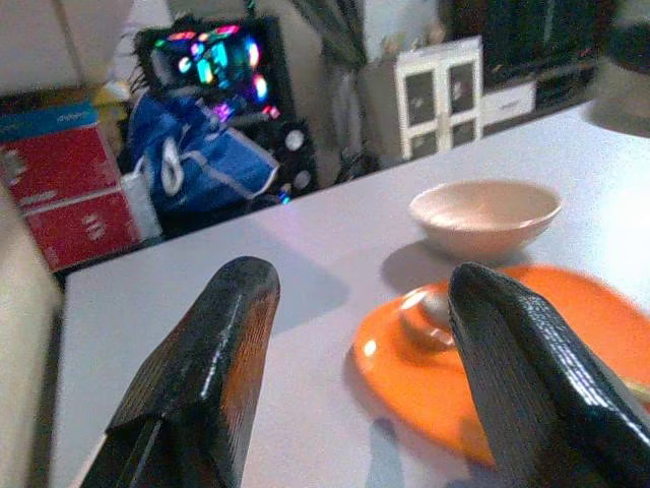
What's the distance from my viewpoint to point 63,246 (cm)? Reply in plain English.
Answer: Point 63,246 sits about 66.5 centimeters away.
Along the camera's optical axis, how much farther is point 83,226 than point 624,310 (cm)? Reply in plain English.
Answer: It's 34.2 centimeters deeper.
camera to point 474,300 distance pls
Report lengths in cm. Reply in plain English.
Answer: Roughly 8.8 centimeters.
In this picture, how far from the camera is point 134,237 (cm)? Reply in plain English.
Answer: Close to 72.1 centimeters.
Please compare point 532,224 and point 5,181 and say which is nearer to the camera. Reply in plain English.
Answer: That would be point 532,224.
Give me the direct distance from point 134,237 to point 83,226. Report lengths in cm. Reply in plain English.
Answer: About 8.0 centimeters apart.
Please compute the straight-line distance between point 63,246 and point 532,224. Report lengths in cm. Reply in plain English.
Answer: Estimated: 68.2 centimeters.
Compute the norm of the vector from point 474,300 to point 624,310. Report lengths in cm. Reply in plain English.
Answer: I get 32.4 centimeters.
